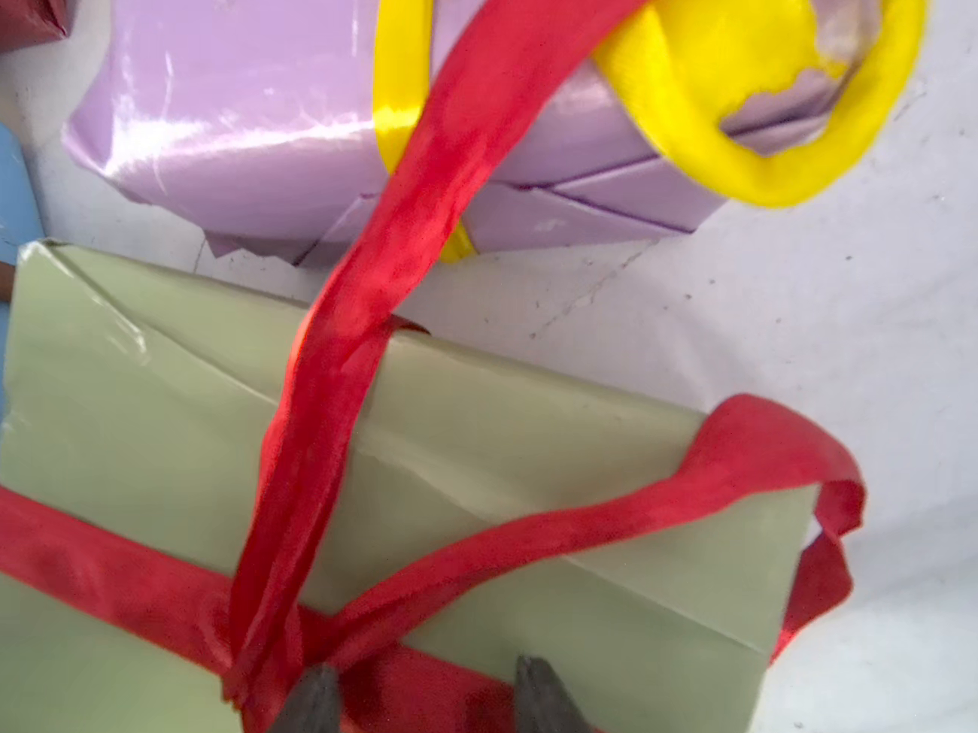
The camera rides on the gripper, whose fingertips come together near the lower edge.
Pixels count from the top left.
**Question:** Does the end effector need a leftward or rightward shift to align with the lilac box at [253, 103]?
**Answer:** left

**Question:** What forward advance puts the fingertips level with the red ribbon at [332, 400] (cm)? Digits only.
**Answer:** 2.4

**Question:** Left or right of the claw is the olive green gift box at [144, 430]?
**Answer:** left

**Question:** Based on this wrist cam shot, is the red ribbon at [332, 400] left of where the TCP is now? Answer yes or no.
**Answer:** yes

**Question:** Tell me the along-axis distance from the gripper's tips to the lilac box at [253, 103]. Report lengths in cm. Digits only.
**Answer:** 4.3

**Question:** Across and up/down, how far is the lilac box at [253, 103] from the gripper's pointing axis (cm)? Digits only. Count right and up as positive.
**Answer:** [-3.1, 9.2]

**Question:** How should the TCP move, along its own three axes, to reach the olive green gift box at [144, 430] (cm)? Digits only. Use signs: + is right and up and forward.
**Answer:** [-6.0, 3.4, 3.2]

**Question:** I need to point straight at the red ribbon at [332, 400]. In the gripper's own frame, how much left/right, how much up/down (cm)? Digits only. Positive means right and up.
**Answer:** [-1.7, 4.5]

